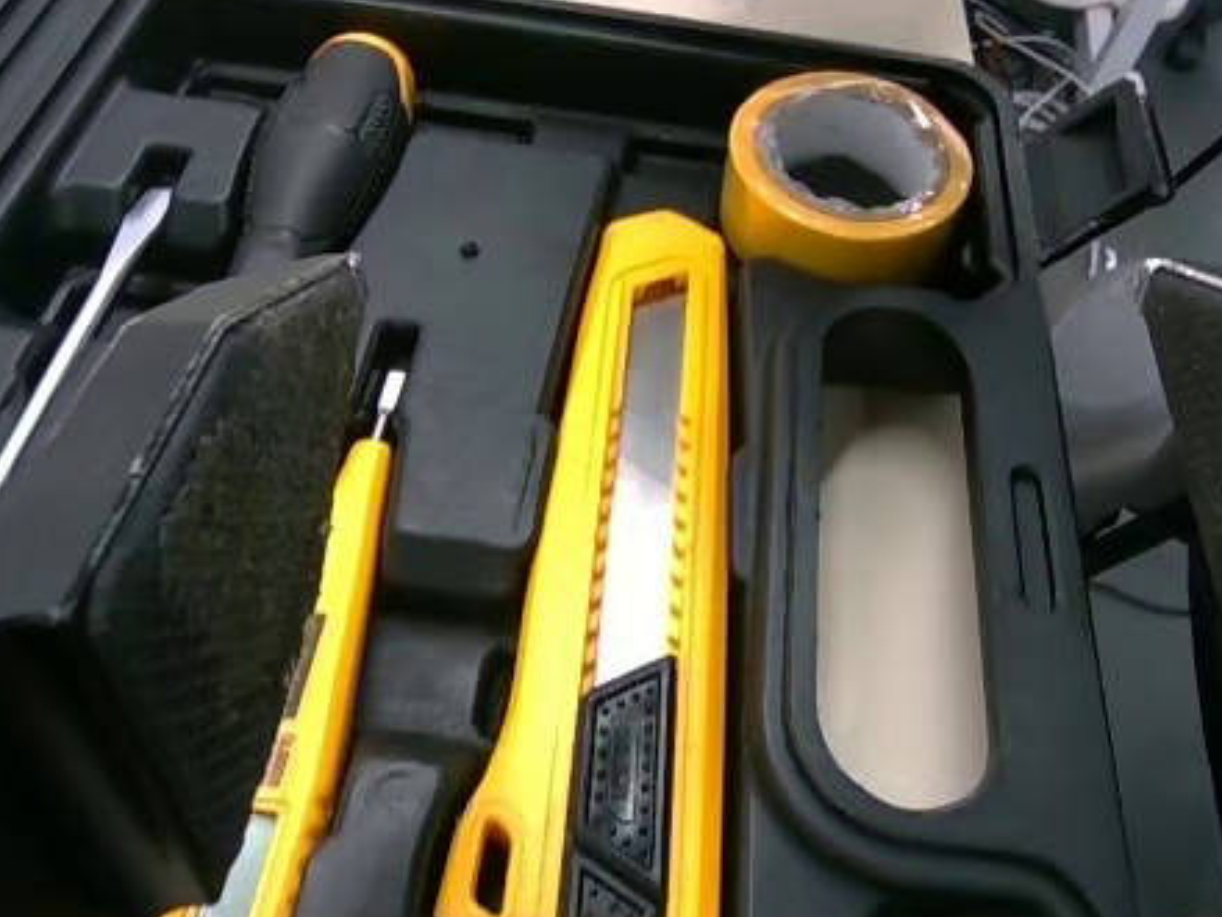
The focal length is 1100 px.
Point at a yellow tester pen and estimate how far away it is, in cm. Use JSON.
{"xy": [592, 826], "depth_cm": 14.4}
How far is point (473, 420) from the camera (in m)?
0.181
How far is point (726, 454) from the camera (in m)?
0.186
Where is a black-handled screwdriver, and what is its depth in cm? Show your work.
Position in the image: (326, 154)
Edge pixels: (265, 129), (375, 195)
Size in pixels = sqrt((375 - 265)^2 + (195 - 129)^2) = 128 px
Physical size: about 2.4 cm
Depth = focal length * physical size / size in pixels = 1100 * 2.4 / 128 = 20.6 cm
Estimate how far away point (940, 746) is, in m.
0.164
